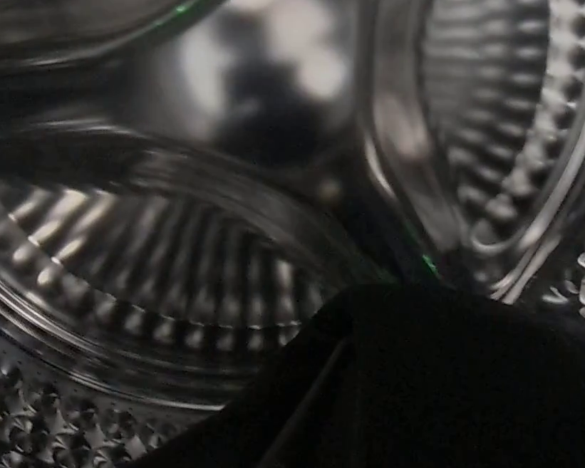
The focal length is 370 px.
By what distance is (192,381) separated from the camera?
0.271 meters

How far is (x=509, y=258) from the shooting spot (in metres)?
0.260

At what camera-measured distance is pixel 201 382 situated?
0.269 metres

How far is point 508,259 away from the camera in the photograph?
10.23 inches

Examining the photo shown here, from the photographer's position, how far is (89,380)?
253 millimetres

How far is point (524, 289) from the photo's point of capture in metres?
0.259

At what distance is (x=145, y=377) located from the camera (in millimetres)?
261

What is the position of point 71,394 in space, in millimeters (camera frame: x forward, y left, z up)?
(244, 154, -116)

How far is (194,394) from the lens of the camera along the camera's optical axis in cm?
27.2

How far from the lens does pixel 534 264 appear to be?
252 millimetres
